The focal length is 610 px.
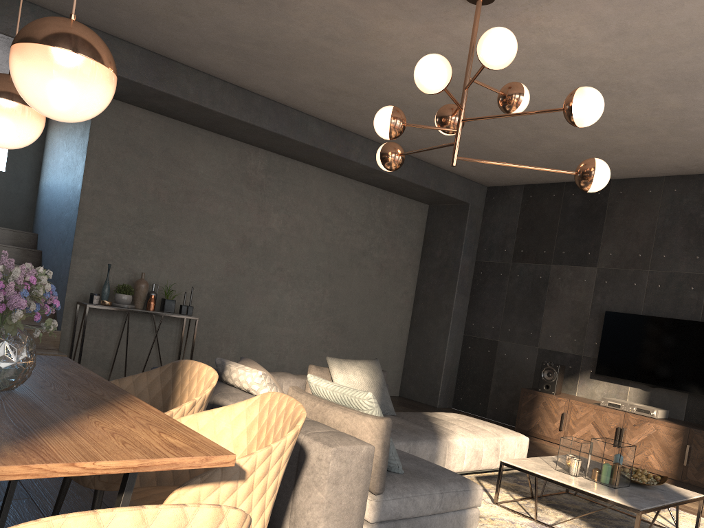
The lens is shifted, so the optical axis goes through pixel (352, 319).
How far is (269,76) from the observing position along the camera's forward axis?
535 cm

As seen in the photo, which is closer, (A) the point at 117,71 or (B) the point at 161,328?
(A) the point at 117,71

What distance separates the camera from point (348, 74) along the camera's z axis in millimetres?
5013

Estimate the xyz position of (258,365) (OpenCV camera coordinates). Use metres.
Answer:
(-0.64, 0.31, 4.15)

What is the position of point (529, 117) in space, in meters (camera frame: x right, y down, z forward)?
(1.57, -1.78, 5.36)

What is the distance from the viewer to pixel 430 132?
6227mm

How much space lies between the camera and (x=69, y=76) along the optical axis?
139 centimetres

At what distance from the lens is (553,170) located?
3441mm

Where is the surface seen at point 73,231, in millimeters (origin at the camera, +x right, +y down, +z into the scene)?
(-2616, -829, 5698)

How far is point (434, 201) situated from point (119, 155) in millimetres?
4182

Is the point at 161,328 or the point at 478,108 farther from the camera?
the point at 161,328

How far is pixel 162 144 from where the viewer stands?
19.9ft

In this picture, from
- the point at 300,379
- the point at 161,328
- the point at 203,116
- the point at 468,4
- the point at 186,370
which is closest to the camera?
the point at 186,370

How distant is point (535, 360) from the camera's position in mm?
7409

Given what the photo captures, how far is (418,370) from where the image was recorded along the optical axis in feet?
27.7

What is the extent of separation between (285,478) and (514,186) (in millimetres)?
6214

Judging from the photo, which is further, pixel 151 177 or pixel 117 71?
pixel 151 177

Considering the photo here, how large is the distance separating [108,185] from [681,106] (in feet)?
16.3

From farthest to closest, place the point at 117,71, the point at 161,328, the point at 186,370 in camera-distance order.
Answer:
the point at 161,328
the point at 117,71
the point at 186,370

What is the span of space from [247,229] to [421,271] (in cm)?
282

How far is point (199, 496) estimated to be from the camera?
1681mm

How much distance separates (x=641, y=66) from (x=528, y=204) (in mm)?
3678

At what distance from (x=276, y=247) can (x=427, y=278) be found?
2.41 m
